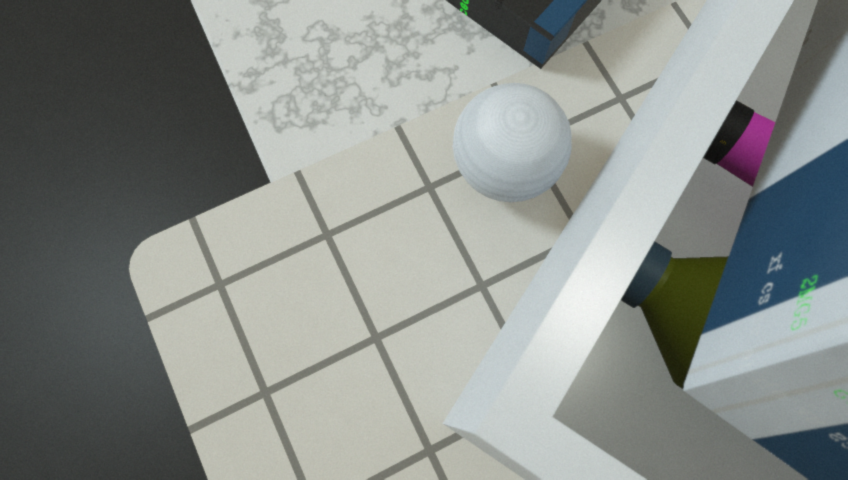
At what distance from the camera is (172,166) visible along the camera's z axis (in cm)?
125.2

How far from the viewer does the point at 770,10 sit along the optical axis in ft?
0.532

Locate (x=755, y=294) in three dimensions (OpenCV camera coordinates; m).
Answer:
(0.070, 0.012, 0.134)

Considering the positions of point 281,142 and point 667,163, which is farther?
point 281,142

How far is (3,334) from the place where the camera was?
45.69 inches

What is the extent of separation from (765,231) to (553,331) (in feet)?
0.183

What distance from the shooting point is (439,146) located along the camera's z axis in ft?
1.099

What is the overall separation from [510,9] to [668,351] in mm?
185

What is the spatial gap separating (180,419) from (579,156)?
101.1 centimetres

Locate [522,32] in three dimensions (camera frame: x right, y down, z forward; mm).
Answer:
(52, -109, 332)

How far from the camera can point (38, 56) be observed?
1314 mm

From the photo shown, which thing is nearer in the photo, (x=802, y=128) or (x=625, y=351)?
(x=802, y=128)

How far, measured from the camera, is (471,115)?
0.289 m

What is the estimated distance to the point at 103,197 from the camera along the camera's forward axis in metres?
1.233

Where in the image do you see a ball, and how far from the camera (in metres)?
(512, 142), 0.277 metres

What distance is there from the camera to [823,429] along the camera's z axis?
122 millimetres

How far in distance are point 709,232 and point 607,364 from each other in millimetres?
87

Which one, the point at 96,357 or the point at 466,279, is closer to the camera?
the point at 466,279
